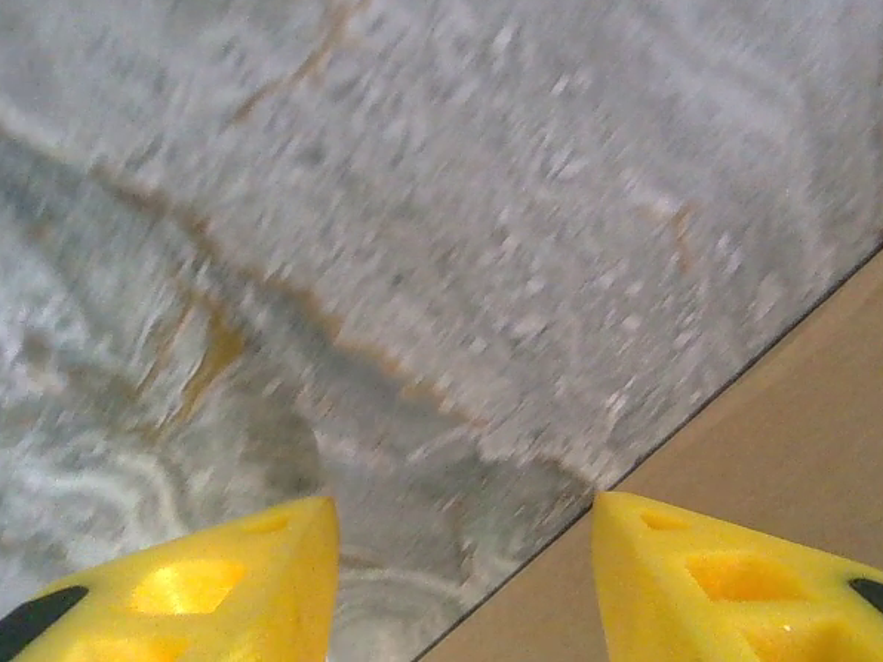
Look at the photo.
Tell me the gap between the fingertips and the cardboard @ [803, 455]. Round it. 0.09 m
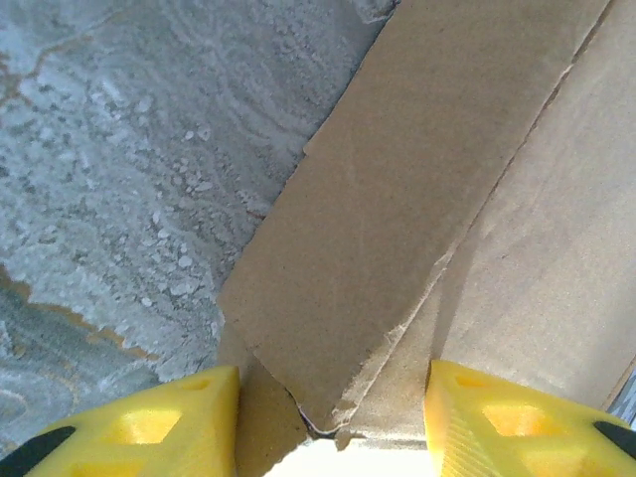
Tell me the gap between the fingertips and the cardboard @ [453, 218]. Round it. 0.05 m
